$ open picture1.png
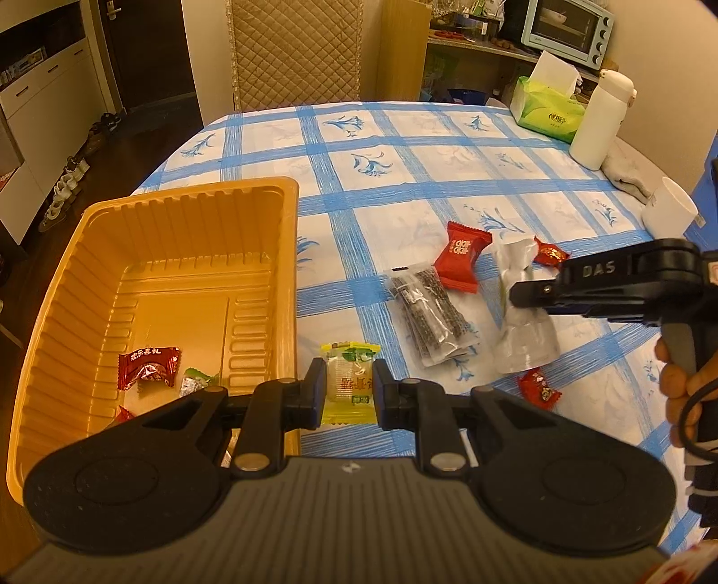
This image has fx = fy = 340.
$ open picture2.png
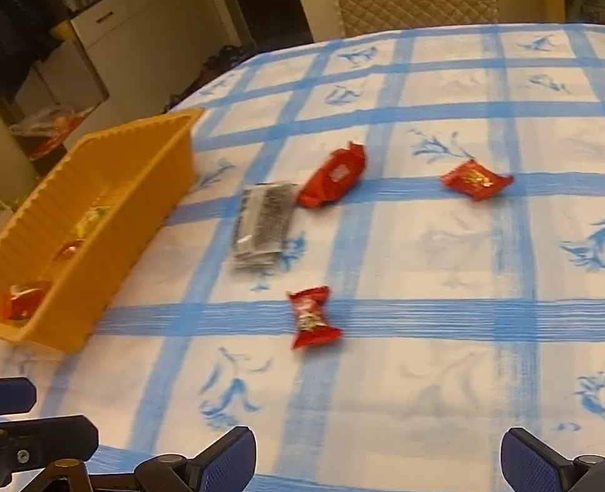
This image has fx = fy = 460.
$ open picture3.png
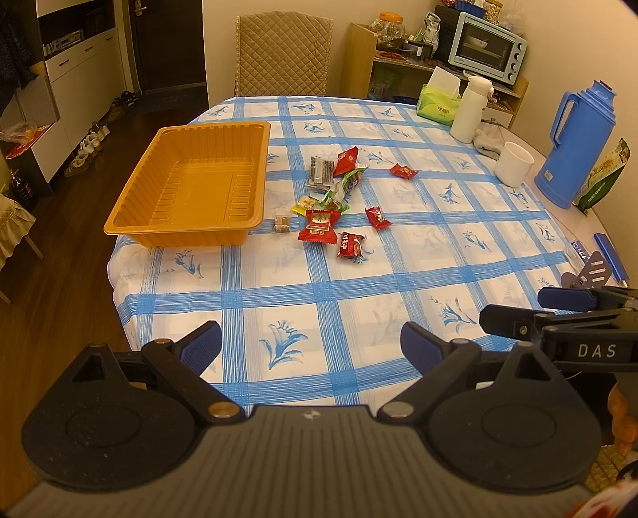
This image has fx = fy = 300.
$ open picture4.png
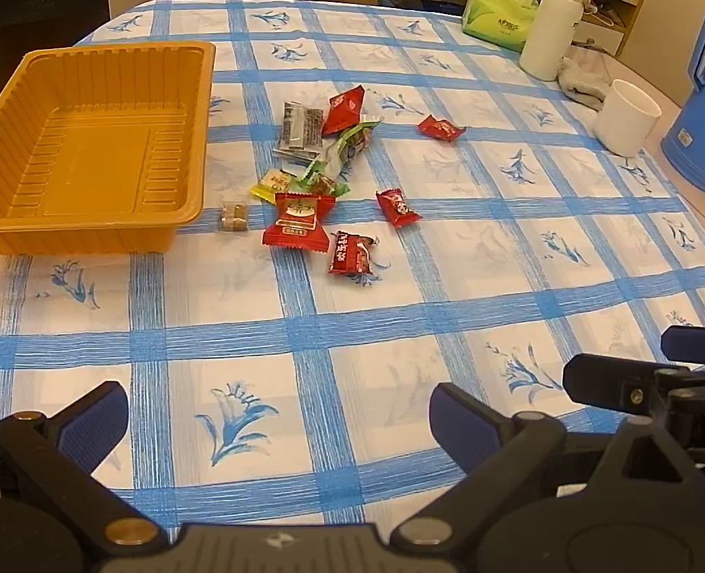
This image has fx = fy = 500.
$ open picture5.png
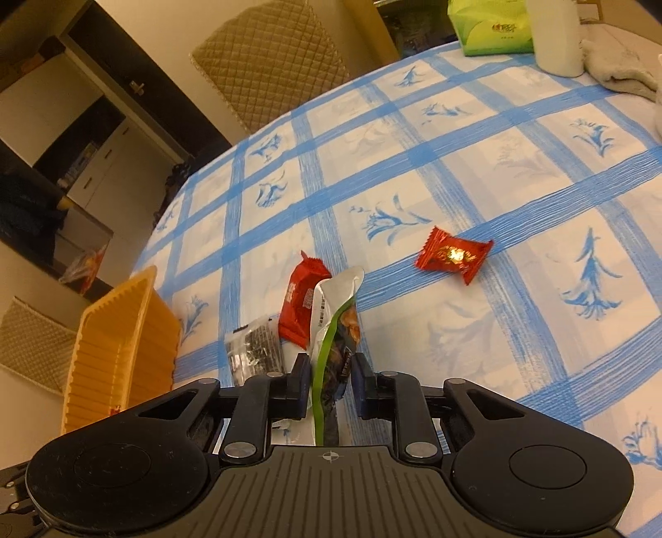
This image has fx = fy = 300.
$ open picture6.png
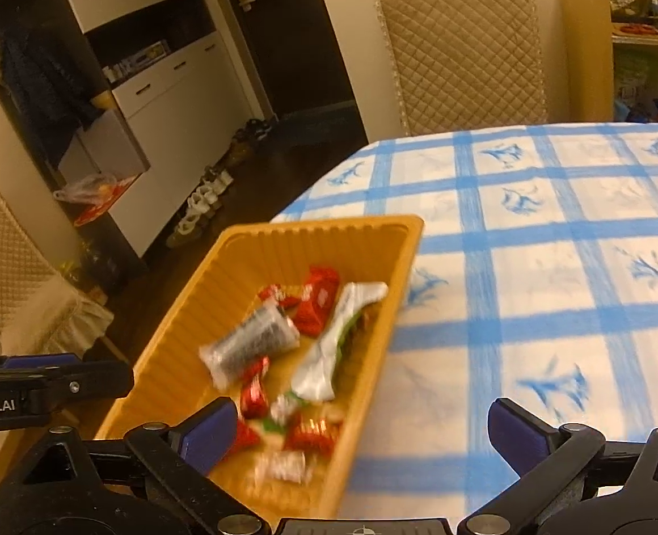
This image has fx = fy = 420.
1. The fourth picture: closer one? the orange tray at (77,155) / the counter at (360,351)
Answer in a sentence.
That would be the counter.
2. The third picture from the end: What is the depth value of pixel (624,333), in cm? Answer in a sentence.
The camera is 43.1 cm from pixel (624,333).
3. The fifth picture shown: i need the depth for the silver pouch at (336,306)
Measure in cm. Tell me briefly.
Around 13.8 cm.
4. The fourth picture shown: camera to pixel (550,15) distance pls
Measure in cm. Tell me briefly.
About 64.4 cm from the camera.
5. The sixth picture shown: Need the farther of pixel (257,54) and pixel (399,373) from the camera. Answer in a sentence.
That's pixel (257,54).
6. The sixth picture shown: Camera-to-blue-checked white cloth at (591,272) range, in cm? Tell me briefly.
33.2 cm.
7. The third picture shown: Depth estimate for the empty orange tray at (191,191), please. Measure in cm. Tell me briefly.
About 47.0 cm from the camera.
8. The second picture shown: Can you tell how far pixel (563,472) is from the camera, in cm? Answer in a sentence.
It's 7.9 cm away.
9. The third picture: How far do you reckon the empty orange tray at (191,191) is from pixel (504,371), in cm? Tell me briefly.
49.8 cm or so.
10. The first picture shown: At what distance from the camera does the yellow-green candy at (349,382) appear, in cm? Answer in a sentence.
It's about 14.7 cm away.
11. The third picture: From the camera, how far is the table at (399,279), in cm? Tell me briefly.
Somewhere near 39.0 cm.
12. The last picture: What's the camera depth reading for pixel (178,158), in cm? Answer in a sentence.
The depth is 235.3 cm.
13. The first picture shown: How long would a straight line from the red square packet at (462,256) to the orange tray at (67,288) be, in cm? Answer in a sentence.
That's roughly 34.2 cm.
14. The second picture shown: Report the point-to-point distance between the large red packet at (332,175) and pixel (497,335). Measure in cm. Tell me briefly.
Approximately 18.0 cm.
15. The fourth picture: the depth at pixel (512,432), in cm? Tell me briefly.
Approximately 9.9 cm.
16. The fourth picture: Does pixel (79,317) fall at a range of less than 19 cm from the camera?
no
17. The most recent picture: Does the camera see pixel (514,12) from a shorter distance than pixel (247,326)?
no
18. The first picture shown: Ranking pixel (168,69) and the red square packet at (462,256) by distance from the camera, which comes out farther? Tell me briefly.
Looks like pixel (168,69).
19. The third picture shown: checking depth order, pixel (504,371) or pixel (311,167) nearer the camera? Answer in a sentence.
Pixel (504,371) is closer.
